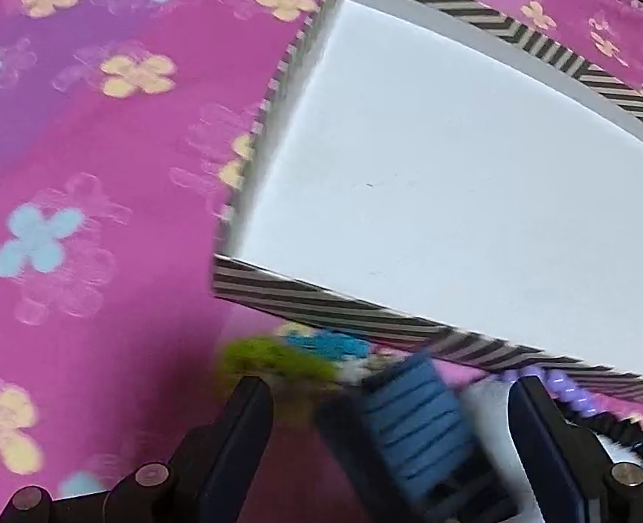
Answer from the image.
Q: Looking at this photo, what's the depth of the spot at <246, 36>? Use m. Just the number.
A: 0.241
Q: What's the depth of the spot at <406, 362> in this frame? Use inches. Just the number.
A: 5.1
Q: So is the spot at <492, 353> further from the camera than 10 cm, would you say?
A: Yes
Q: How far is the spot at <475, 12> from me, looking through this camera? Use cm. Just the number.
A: 25.5
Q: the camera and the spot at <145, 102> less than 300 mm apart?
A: Yes
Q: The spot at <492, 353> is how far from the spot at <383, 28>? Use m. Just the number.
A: 0.214
